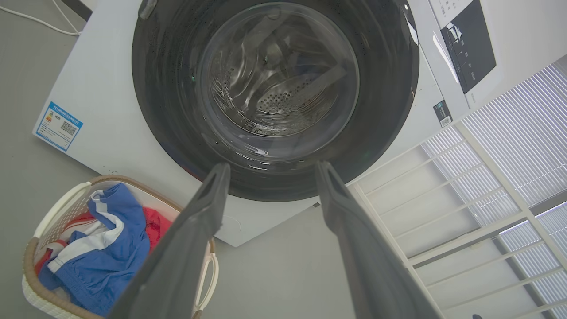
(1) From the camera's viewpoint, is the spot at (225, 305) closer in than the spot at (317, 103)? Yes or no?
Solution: No.
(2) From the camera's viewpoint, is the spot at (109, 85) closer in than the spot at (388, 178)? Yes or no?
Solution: Yes.
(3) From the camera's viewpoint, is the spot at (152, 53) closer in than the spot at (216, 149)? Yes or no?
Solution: Yes.
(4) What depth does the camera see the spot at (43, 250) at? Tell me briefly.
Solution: The spot at (43, 250) has a depth from the camera of 32.7 centimetres.
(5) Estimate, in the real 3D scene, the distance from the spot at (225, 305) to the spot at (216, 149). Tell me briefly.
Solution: The straight-line distance between the spot at (225, 305) and the spot at (216, 149) is 47.1 centimetres.
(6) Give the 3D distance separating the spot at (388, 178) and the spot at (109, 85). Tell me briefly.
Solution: The distance of the spot at (388, 178) from the spot at (109, 85) is about 201.0 centimetres.
